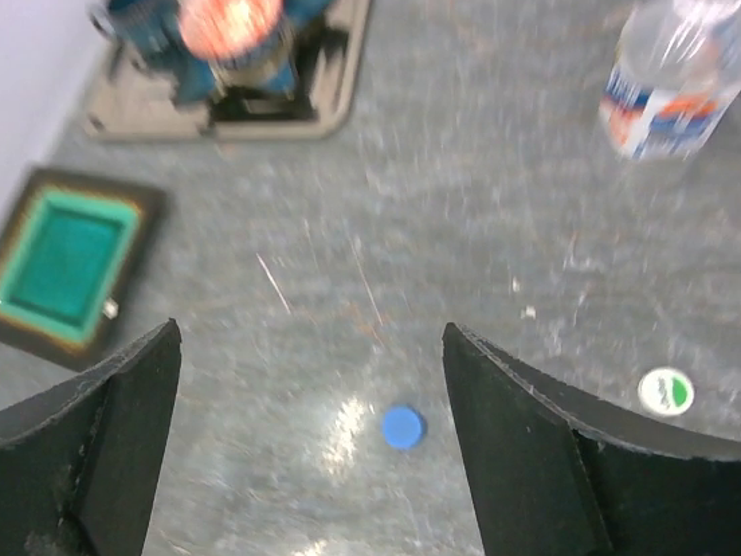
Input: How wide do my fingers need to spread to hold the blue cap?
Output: 1.3 inches
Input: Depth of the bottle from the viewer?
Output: 11.6 inches
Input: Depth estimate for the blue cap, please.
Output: 16.6 inches
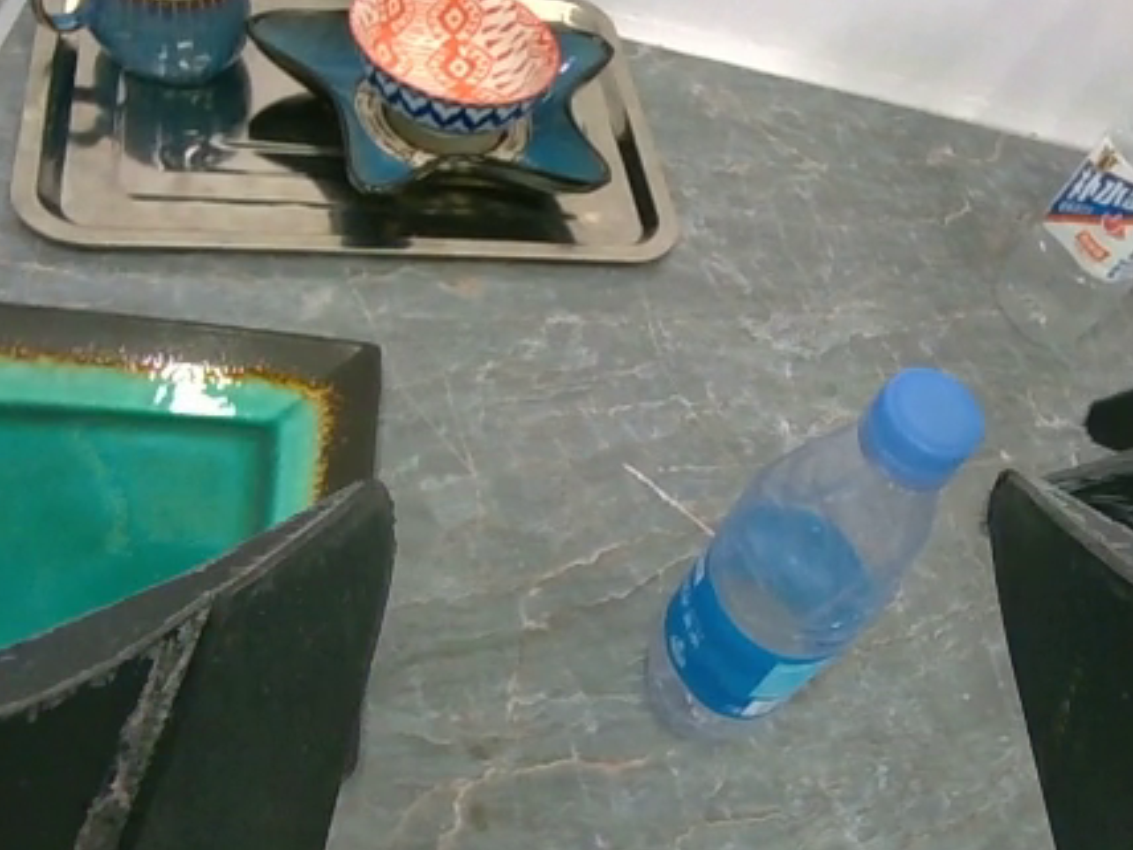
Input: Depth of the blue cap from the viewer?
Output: 11.7 inches
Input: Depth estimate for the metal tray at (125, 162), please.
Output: 21.3 inches
